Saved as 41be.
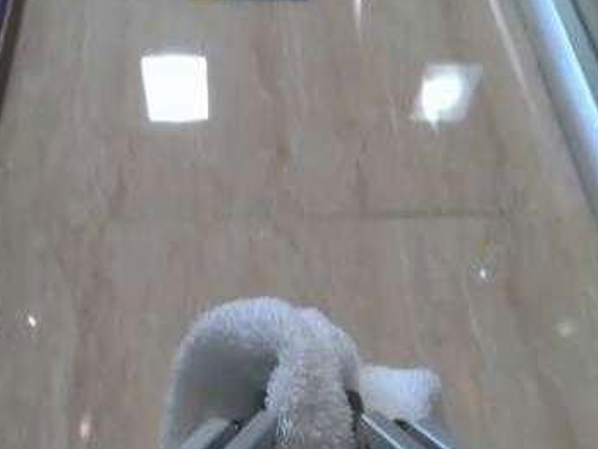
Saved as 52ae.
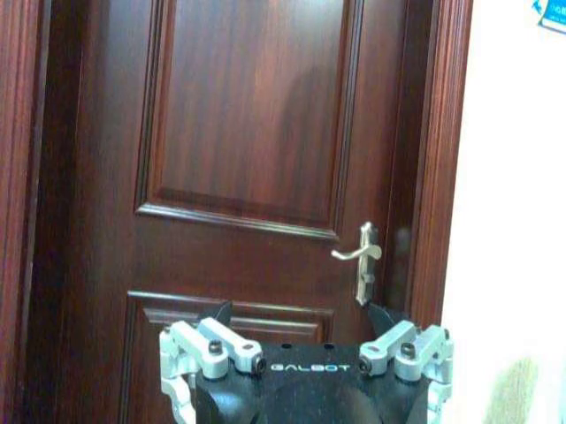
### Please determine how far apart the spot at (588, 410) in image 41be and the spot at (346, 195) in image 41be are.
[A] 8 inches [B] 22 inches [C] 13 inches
[A]

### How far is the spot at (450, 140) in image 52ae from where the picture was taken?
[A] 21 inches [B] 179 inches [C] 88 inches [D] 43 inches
[A]

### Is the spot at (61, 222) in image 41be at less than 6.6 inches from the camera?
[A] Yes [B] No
[B]

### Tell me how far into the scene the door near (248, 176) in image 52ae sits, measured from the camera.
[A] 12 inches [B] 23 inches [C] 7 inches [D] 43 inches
[B]

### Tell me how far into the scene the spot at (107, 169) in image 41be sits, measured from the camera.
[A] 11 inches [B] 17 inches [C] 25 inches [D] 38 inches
[B]

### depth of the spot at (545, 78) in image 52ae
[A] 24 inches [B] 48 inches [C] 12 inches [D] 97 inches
[A]

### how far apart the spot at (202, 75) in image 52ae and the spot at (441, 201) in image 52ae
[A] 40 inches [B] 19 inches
[B]

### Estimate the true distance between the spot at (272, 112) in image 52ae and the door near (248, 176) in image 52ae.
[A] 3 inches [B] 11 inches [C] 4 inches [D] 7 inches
[C]

